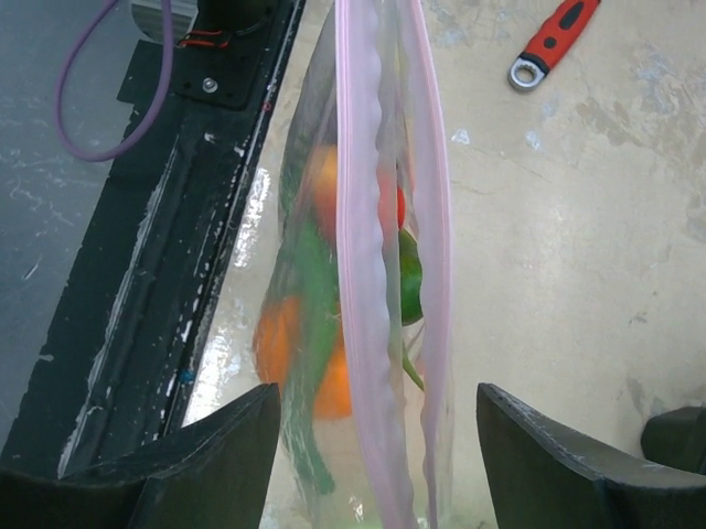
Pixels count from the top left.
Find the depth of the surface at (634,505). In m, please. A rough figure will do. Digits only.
0.06

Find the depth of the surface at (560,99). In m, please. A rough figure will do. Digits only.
0.46

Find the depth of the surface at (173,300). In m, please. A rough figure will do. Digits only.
0.42

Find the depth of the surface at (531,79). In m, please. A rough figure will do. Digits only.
0.46

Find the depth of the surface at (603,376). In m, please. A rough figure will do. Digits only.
0.40

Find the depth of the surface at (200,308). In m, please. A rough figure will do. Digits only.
0.42

